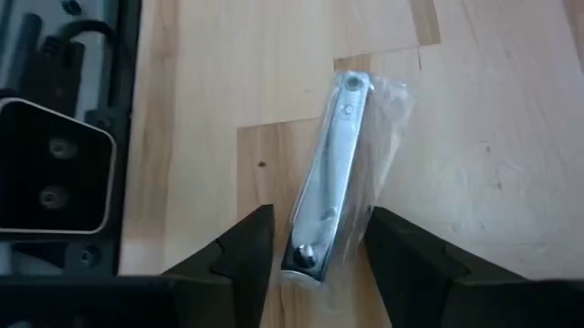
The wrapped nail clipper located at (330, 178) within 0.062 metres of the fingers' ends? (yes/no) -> yes
